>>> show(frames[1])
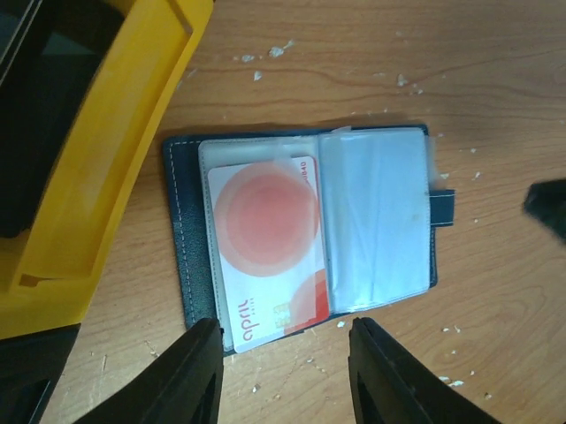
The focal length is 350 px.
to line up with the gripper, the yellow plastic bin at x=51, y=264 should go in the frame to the right.
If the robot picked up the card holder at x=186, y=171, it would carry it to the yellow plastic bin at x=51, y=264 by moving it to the left in the frame.
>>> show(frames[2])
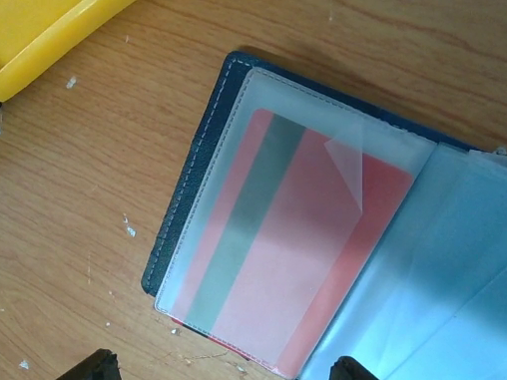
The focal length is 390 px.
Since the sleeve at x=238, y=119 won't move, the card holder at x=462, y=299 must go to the left in the image to meet it.
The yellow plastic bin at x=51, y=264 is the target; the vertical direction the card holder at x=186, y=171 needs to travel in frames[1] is down.
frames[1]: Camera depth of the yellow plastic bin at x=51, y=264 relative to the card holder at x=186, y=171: closer.
